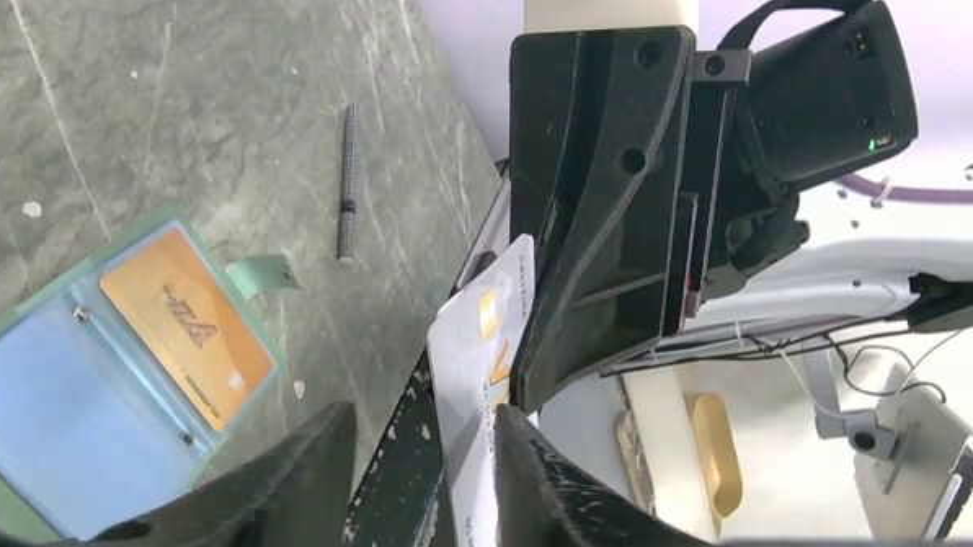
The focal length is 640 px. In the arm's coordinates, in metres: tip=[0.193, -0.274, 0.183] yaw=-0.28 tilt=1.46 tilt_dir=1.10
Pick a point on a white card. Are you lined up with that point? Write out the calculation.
White card: at (467, 438)
Where the gripper would land if lowered vertically: (454, 422)
Error right in the image ≈ 0.002 m
Error up in the image ≈ -0.005 m
Image right, in the arm's axes = (cos(yaw), sin(yaw)) = (cos(-0.28), sin(-0.28)) = (0.961, -0.276)
Image up, in the arm's axes = (-sin(yaw), cos(yaw)) = (0.276, 0.961)
Move = error right × image right + error up × image up = 0.002 × (0.961, -0.276) + (-0.005) × (0.276, 0.961) = (0.001, -0.005) m
New position = tip + move = (0.193, -0.274) + (0.001, -0.005) = (0.194, -0.279) m
Distance to move = √(0.001² + (-0.005)²) = 0.005 m
Lined up (within 0.02 m)? 0.005 < 0.02, so yes
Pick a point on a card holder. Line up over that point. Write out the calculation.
Card holder: at (43, 438)
Where the gripper would land if lowered vertically: (454, 422)
Error right in the image ≈ -0.011 m
Error up in the image ≈ 0.023 m (measured in the arm's xy plane; from this camera angle, the point appears below the landing spot)
Image right, in the arm's axes = (cos(yaw), sin(yaw)) = (cos(-0.28), sin(-0.28)) = (0.961, -0.276)
Image up, in the arm's axes = (-sin(yaw), cos(yaw)) = (0.276, 0.961)
Move = error right × image right + error up × image up = -0.011 × (0.961, -0.276) + 0.023 × (0.276, 0.961) = (-0.004, 0.025) m
New position = tip + move = (0.193, -0.274) + (-0.004, 0.025) = (0.189, -0.249) m
Distance to move = √((-0.004)² + 0.025²) = 0.025 m
Lined up to begin with (within 0.02 m)? 0.025 ≥ 0.02, so no
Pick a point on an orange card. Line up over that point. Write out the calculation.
Orange card: at (191, 337)
Where the gripper would land if lowered vertically: (454, 422)
Error right in the image ≈ 0.037 m (measured in the arm's xy plane; from this camera angle, the point appears left of the landing spot)
Error up in the image ≈ 0.086 m
Image right, in the arm's axes = (cos(yaw), sin(yaw)) = (cos(-0.28), sin(-0.28)) = (0.961, -0.276)
Image up, in the arm's axes = (-sin(yaw), cos(yaw)) = (0.276, 0.961)
Move = error right × image right + error up × image up = 0.037 × (0.961, -0.276) + 0.086 × (0.276, 0.961) = (0.059, 0.072) m
New position = tip + move = (0.193, -0.274) + (0.059, 0.072) = (0.252, -0.202) m
Distance to move = √(0.059² + 0.072²) = 0.093 m
Lined up to begin with (within 0.02 m)? 0.093 ≥ 0.02, so no
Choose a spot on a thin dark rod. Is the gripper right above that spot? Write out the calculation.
Thin dark rod: at (348, 183)
Where the gripper would land if lowered vertically: (454, 422)
Error right in the image ≈ 0.131 m (measured in the arm's xy plane; from this camera angle, the point appears left of the landing spot)
Error up in the image ≈ 0.251 m
Image right, in the arm's axes = (cos(yaw), sin(yaw)) = (cos(-0.28), sin(-0.28)) = (0.961, -0.276)
Image up, in the arm's axes = (-sin(yaw), cos(yaw)) = (0.276, 0.961)
Move = error right × image right + error up × image up = 0.131 × (0.961, -0.276) + 0.251 × (0.276, 0.961) = (0.195, 0.205) m
New position = tip + move = (0.193, -0.274) + (0.195, 0.205) = (0.388, -0.069) m
Distance to move = √(0.195² + 0.205²) = 0.283 m
Lined up (within 0.02 m)? 0.283 ≥ 0.02, so no
